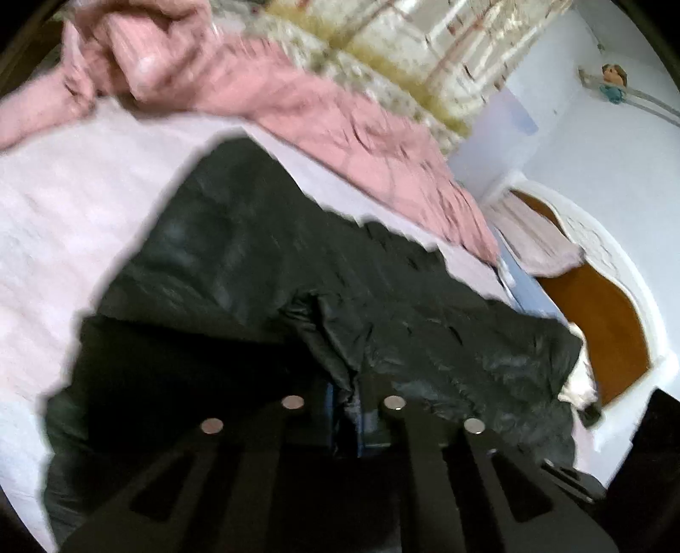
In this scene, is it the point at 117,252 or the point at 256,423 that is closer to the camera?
the point at 256,423

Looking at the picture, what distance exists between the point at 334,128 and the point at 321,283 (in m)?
0.464

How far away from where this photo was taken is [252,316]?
5.99 inches

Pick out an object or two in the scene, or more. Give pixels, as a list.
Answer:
- pale bedsheet (63,204)

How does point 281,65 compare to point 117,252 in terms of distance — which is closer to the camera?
point 117,252

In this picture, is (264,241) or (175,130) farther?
(175,130)

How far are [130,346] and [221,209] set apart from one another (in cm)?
9.9

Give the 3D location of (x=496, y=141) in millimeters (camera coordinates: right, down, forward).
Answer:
(923, -829, 1154)

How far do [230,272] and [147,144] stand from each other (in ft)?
0.885

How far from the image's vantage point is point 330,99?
526 mm

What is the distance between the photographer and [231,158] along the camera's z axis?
0.162 metres

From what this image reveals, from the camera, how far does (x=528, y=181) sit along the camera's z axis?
1.152m

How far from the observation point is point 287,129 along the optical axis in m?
0.479

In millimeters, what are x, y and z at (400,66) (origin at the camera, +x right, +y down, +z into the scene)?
(263, -921, 799)

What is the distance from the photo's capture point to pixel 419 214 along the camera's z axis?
22.16 inches

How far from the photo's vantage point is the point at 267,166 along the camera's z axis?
7.59 inches

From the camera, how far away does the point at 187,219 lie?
5.15 inches

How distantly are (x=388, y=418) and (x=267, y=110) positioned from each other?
607 millimetres
